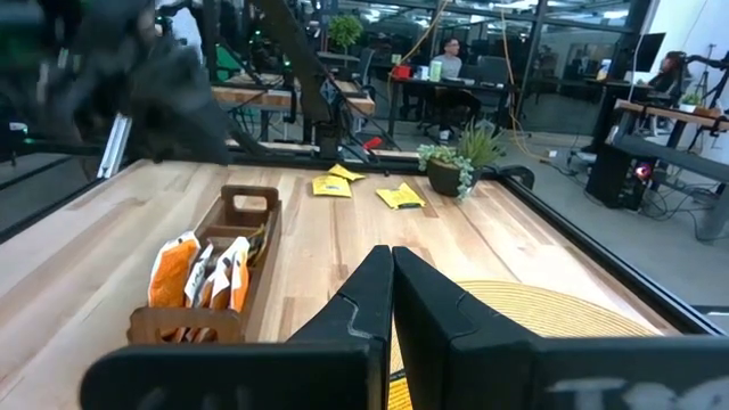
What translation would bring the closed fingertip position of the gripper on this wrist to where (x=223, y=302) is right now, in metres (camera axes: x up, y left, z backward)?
(-0.048, 0.104, -0.142)

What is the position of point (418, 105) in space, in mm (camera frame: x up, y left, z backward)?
(1193, -678, -4486)

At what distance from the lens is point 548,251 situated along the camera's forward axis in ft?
1.70

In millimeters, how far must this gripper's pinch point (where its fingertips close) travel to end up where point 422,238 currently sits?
420

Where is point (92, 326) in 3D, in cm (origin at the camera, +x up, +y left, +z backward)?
(-10.4, 23.0, -31.4)

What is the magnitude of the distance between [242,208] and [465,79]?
14.457ft

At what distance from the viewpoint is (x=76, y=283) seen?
1.191 ft

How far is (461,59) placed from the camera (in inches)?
170.87

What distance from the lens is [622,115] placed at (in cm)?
351.3

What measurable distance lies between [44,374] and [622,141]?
3988 mm

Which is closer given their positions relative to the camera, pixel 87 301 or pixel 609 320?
pixel 87 301

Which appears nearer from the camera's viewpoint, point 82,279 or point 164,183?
point 82,279

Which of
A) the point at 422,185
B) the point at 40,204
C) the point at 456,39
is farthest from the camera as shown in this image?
the point at 456,39

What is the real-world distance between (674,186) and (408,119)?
2.70 meters

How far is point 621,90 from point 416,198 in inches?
154.40

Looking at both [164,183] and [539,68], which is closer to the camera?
[164,183]

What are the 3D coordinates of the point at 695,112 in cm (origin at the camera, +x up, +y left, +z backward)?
(70.6, -255.8, -282.3)

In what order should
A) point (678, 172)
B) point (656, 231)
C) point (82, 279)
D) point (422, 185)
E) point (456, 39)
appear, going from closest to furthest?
point (82, 279) → point (422, 185) → point (656, 231) → point (678, 172) → point (456, 39)

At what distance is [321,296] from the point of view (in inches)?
15.08

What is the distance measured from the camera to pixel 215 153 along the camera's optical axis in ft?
1.06

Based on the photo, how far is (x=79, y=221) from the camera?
0.47 metres

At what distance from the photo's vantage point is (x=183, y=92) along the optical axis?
289 millimetres

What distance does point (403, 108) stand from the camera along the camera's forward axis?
4494 millimetres

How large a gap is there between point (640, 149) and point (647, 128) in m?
0.60

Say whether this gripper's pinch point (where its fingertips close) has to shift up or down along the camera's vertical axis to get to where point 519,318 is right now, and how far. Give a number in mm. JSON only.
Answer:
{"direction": "down", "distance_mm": 98}

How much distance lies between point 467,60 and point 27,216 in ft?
15.05

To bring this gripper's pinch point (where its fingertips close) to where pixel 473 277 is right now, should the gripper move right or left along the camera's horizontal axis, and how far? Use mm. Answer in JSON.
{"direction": "right", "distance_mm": 121}
